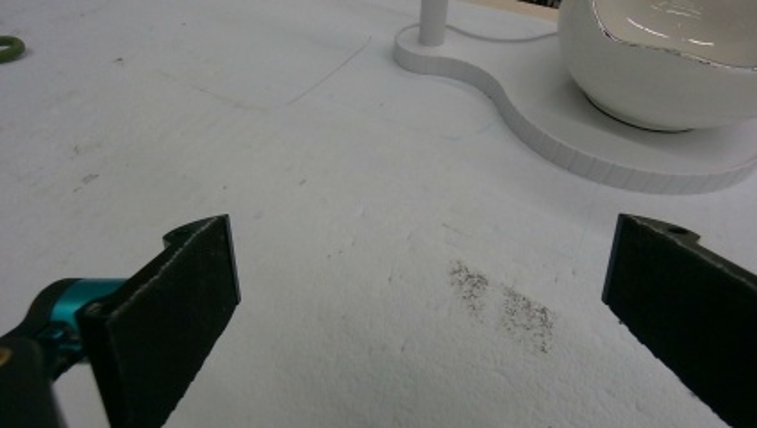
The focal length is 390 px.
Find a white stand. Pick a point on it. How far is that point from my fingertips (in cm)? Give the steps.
Where the fingertips would meet: pixel (408, 236), depth ≈ 11.2 cm
White stand: pixel (629, 157), depth ≈ 21.5 cm
Ahead = object depth − fingertip depth = 21.5 − 11.2 = 10.3 cm
Right of the fingertips ≈ 13.2 cm
Down from the fingertips ≈ -3.8 cm
Straight-line distance = √(ahead² + right² + down²) = √(10.3² + 13.2² + (-3.8)²) = 17.2 cm
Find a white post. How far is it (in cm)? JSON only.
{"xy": [429, 31], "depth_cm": 29.3}
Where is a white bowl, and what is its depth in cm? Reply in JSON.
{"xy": [661, 56], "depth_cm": 18.0}
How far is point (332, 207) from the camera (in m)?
0.21
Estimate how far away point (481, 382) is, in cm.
15.1
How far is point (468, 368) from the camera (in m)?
0.15
